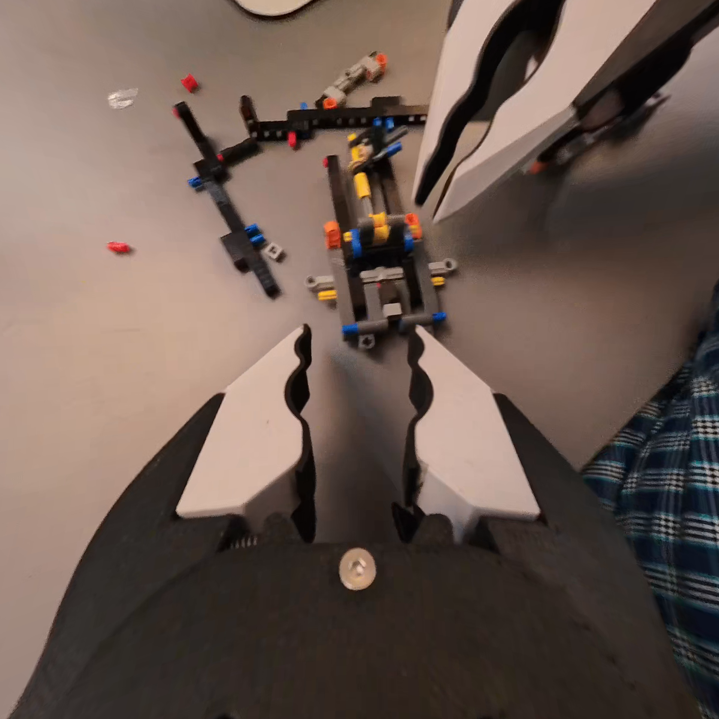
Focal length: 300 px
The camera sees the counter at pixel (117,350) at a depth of 17 centimeters.
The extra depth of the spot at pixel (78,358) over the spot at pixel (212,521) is 11 centimeters.
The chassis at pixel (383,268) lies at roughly 17 centimeters from the camera.
